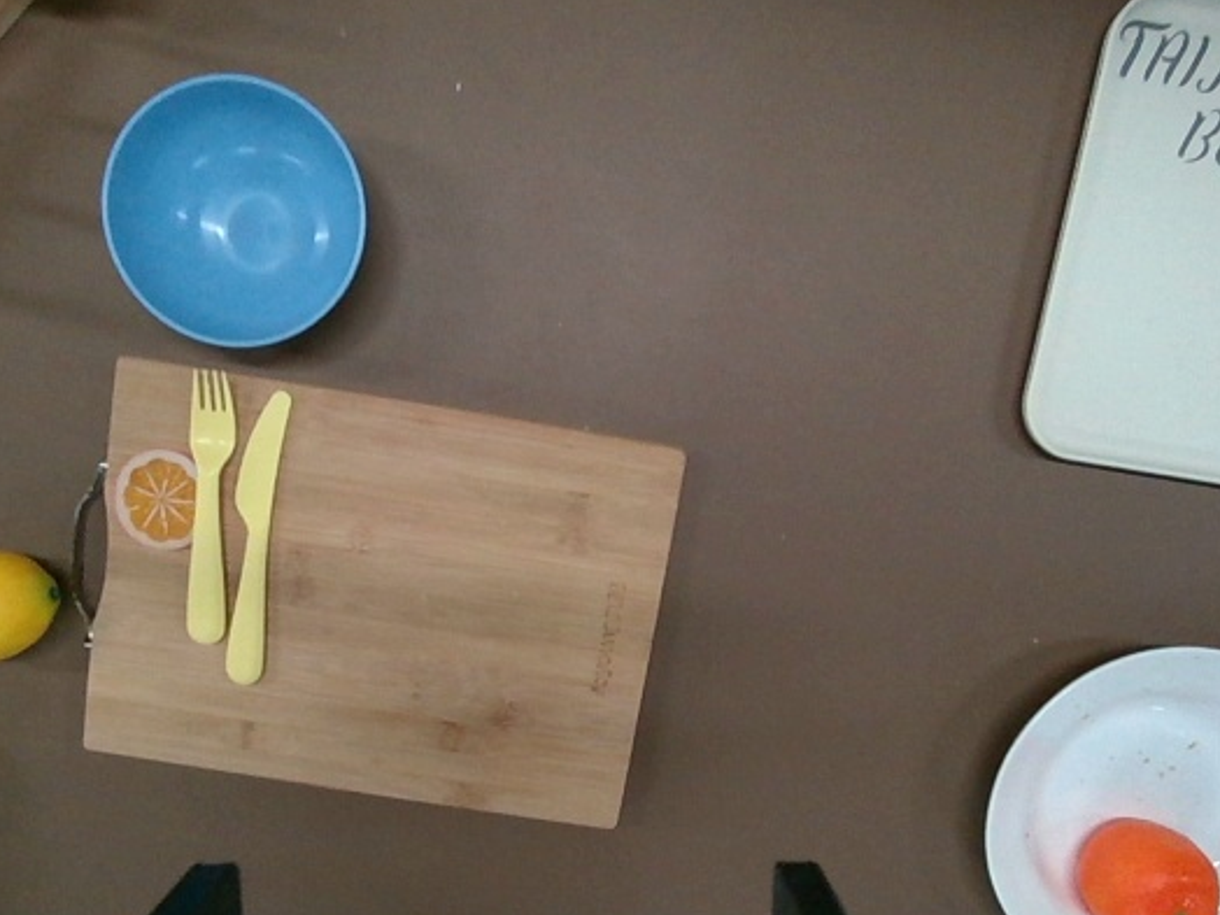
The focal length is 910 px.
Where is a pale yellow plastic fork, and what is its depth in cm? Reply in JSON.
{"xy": [215, 427], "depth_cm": 51.0}
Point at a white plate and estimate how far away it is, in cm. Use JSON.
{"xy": [1181, 739], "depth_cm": 56.7}
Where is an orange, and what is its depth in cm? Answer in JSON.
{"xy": [1146, 881], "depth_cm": 52.4}
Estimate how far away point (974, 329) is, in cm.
52.9
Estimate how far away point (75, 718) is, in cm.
54.9
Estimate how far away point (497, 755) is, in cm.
54.9
